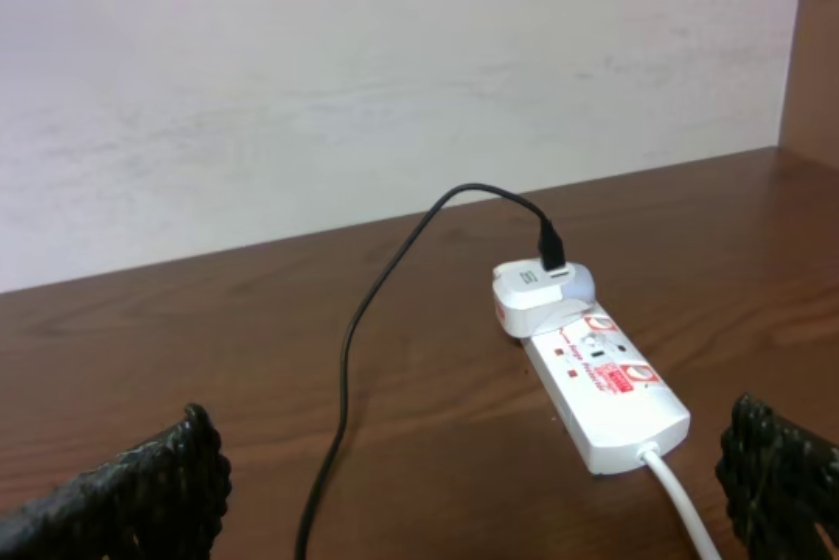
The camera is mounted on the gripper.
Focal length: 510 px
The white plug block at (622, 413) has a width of 6.3 centimetres.
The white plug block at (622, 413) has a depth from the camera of 28.1 centimetres.
